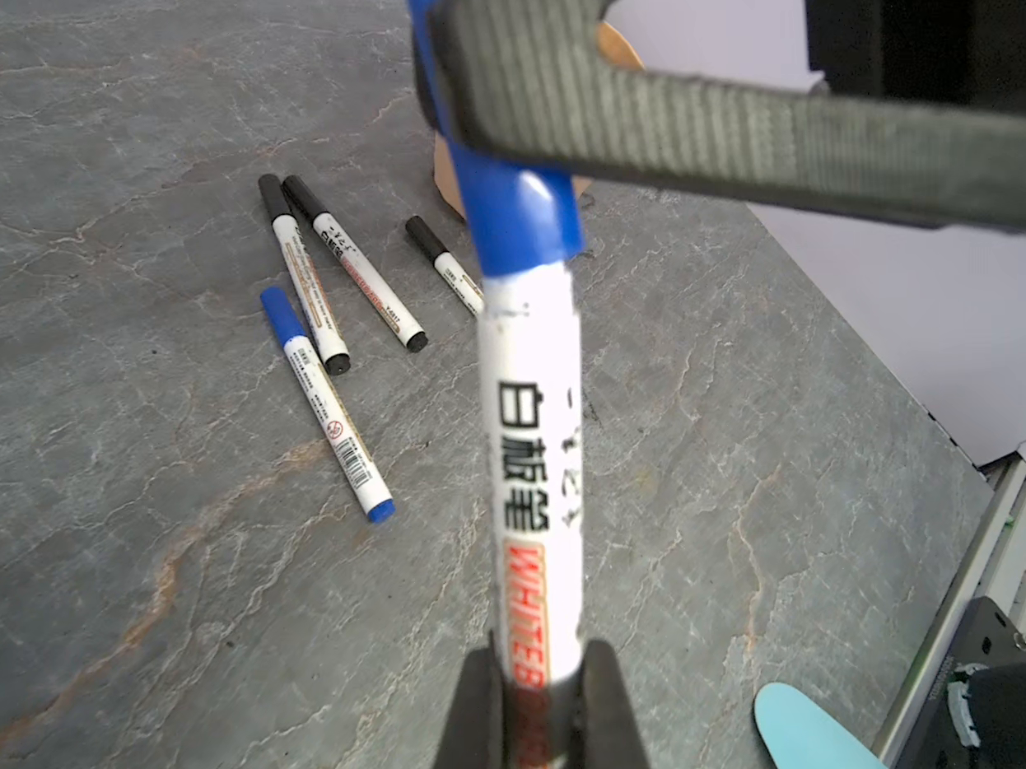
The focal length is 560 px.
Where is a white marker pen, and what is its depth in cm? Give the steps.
Location: (305, 200)
Opposite edges: (287, 177), (423, 348)
Apparent size = sqrt((423 - 287)**2 + (348 - 177)**2) = 218 px
True size ~ 13.8 cm
Depth = focal length * true size / apparent size = 560 * 13.8 / 218 = 35.4 cm
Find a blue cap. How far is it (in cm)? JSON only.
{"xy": [519, 203], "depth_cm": 6.2}
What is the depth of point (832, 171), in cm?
5.6
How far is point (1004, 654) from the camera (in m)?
0.399
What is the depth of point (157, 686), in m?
0.214
